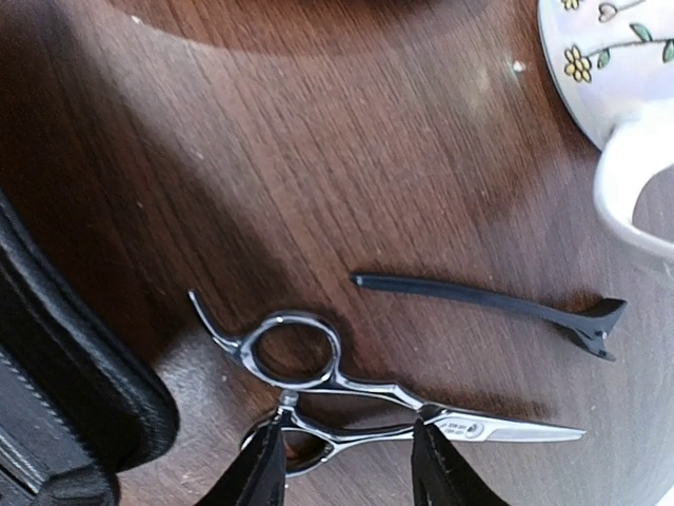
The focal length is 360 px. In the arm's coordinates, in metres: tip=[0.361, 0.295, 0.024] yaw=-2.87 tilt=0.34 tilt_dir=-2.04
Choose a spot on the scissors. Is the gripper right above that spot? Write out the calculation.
Scissors: at (459, 424)
Spot straight below the gripper: (339, 420)
Offset right in the image ≈ 0.039 m
Offset up in the image ≈ -0.006 m
Image right, in the arm's axes = (cos(yaw), sin(yaw)) = (cos(-2.87), sin(-2.87)) = (-0.963, -0.268)
Image up, in the arm's axes = (-sin(yaw), cos(yaw)) = (0.268, -0.963)
Move = offset right × image right + offset up × image up = 0.039 × (-0.963, -0.268) + (-0.006) × (0.268, -0.963) = (-0.039, -0.005) m
Target = tip + move = (0.361, 0.295) + (-0.039, -0.005) = (0.322, 0.290) m
Distance to move = √((-0.039)² + (-0.005)²) = 0.039 m
Lined up (within 0.02 m)? 0.039 ≥ 0.02, so no
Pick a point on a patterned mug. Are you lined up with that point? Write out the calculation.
Patterned mug: at (609, 47)
Spot straight below the gripper: (339, 420)
Offset right in the image ≈ 0.069 m
Offset up in the image ≈ 0.110 m
Image right, in the arm's axes = (cos(yaw), sin(yaw)) = (cos(-2.87), sin(-2.87)) = (-0.963, -0.268)
Image up, in the arm's axes = (-sin(yaw), cos(yaw)) = (0.268, -0.963)
Move = offset right × image right + offset up × image up = 0.069 × (-0.963, -0.268) + 0.110 × (0.268, -0.963) = (-0.037, -0.124) m
Target = tip + move = (0.361, 0.295) + (-0.037, -0.124) = (0.324, 0.171) m
Distance to move = √((-0.037)² + (-0.124)²) = 0.129 m
Lined up (within 0.02 m)? 0.129 ≥ 0.02, so no
